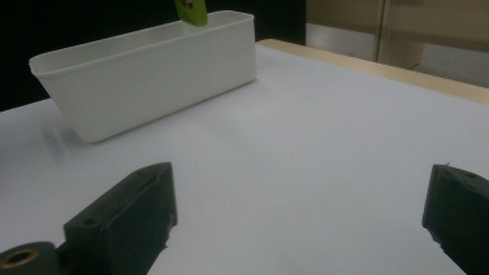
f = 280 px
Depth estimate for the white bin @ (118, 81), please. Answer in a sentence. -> The photo places the white bin @ (118, 81) at a depth of 327mm.
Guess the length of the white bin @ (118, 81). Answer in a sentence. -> The overall length of the white bin @ (118, 81) works out to 258mm.
